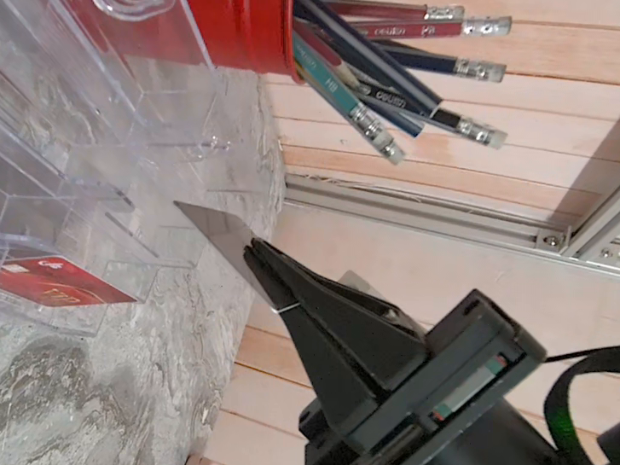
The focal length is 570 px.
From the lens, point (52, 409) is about 31.9 cm away.
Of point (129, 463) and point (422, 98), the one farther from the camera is point (129, 463).
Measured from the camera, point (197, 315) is 55.7 cm away.
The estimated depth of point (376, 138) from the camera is 24.7 cm.
